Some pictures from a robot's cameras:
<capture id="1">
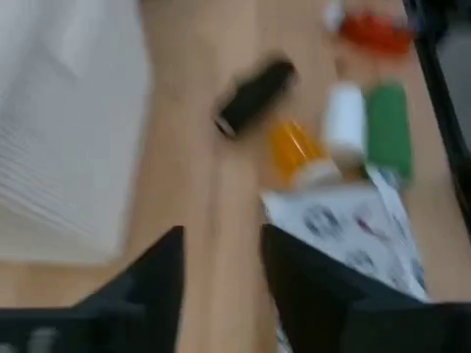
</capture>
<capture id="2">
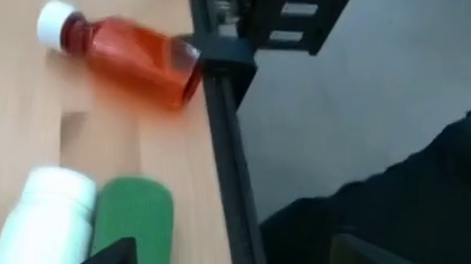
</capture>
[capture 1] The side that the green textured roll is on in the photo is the right.
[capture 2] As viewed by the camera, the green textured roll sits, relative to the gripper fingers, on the left.
